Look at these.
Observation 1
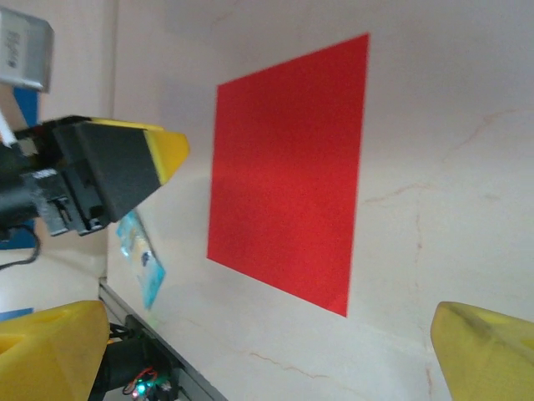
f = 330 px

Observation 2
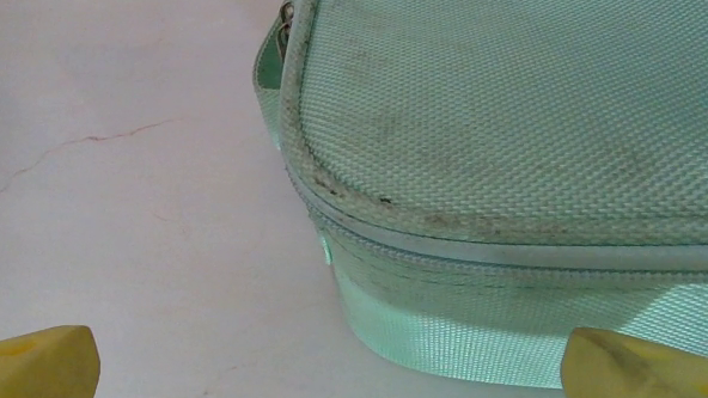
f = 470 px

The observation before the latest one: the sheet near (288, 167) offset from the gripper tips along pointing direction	0.19 meters
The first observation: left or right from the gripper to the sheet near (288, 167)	Right
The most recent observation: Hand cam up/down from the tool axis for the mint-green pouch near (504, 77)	Up
